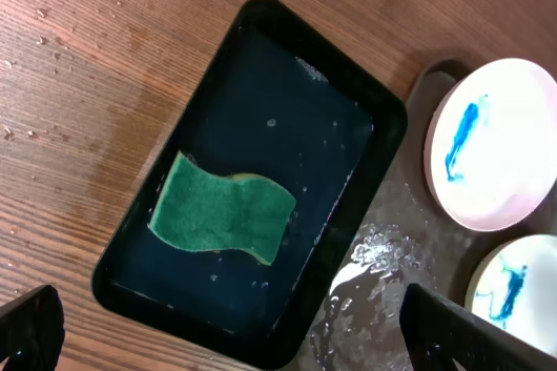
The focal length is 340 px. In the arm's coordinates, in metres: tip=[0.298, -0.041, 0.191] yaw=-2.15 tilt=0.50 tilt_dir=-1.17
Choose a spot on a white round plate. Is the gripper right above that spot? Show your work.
White round plate: pixel (496, 141)
Where the gripper would land: (163, 215)
Gap right in the image ~ 0.379 m
Gap up in the image ~ 0.072 m
Image right, in the arm's axes = (cos(yaw), sin(yaw)) = (cos(-2.15), sin(-2.15)) = (-0.547, -0.837)
Image up, in the arm's axes = (-sin(yaw), cos(yaw)) = (0.837, -0.547)
Move = gap right * image right + gap up * image up = 0.379 * (-0.547, -0.837) + 0.072 * (0.837, -0.547) = (-0.147, -0.357) m
Goal = tip + move = (0.298, -0.041) + (-0.147, -0.357) = (0.151, -0.398) m
Length of the move = sqrt((-0.147)**2 + (-0.357)**2) = 0.386 m
Lined up (within 0.02 m)? 0.386 >= 0.02, so no
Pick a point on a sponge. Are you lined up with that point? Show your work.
Sponge: pixel (218, 213)
Where the gripper would land: (163, 215)
Gap right in the image ~ 0.042 m
Gap up in the image ~ 0.000 m
Image right, in the arm's axes = (cos(yaw), sin(yaw)) = (cos(-2.15), sin(-2.15)) = (-0.547, -0.837)
Image up, in the arm's axes = (-sin(yaw), cos(yaw)) = (0.837, -0.547)
Move = gap right * image right + gap up * image up = 0.042 * (-0.547, -0.837) + 0.000 * (0.837, -0.547) = (-0.023, -0.035) m
Goal = tip + move = (0.298, -0.041) + (-0.023, -0.035) = (0.275, -0.076) m
Length of the move = sqrt((-0.023)**2 + (-0.035)**2) = 0.042 m
Lined up (within 0.02 m)? 0.042 >= 0.02, so no
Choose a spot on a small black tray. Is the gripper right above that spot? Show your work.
Small black tray: pixel (292, 119)
Where the gripper would land: (163, 215)
Gap right in the image ~ 0.121 m
Gap up in the image ~ 0.084 m
Image right, in the arm's axes = (cos(yaw), sin(yaw)) = (cos(-2.15), sin(-2.15)) = (-0.547, -0.837)
Image up, in the arm's axes = (-sin(yaw), cos(yaw)) = (0.837, -0.547)
Move = gap right * image right + gap up * image up = 0.121 * (-0.547, -0.837) + 0.084 * (0.837, -0.547) = (0.004, -0.147) m
Goal = tip + move = (0.298, -0.041) + (0.004, -0.147) = (0.302, -0.188) m
Length of the move = sqrt(0.004**2 + (-0.147)**2) = 0.147 m
Lined up (within 0.02 m)? 0.147 >= 0.02, so no
